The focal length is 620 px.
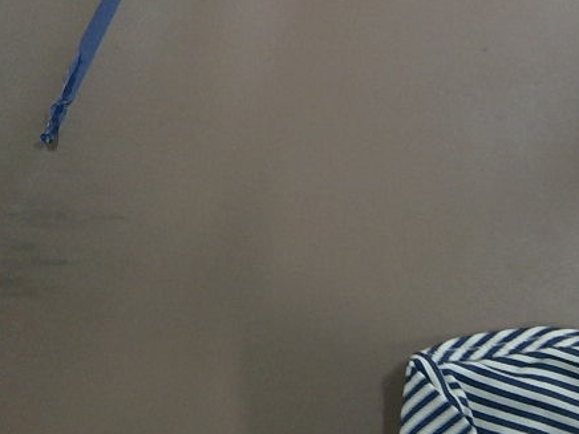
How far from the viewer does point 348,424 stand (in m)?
0.27

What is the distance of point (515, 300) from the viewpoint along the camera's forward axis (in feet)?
0.97

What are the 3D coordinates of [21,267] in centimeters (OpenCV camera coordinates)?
(-11.9, 2.2, 28.6)

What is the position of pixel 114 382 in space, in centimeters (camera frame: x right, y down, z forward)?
(-7.3, 7.0, 27.0)

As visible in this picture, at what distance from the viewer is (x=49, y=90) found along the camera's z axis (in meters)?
0.32

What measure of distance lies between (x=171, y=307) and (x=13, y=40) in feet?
0.55

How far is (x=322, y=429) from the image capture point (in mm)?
268

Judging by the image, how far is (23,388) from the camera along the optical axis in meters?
0.27

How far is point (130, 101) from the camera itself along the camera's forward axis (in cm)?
32.2

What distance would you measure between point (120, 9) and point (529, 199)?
0.801ft

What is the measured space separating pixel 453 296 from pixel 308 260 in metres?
0.07

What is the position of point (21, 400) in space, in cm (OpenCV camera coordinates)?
(-10.9, 7.5, 26.5)

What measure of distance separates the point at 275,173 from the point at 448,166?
0.300ft

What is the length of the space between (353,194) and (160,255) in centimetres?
9.9

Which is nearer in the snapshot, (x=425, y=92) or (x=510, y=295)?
(x=510, y=295)

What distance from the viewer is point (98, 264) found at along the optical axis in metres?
0.29

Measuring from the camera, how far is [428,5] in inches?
14.26

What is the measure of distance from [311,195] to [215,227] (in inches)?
1.96

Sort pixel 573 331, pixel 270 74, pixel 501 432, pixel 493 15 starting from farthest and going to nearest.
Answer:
1. pixel 493 15
2. pixel 270 74
3. pixel 573 331
4. pixel 501 432

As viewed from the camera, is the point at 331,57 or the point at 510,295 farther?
the point at 331,57

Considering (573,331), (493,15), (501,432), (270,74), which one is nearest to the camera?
(501,432)

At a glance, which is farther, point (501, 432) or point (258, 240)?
point (258, 240)

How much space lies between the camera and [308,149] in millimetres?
319
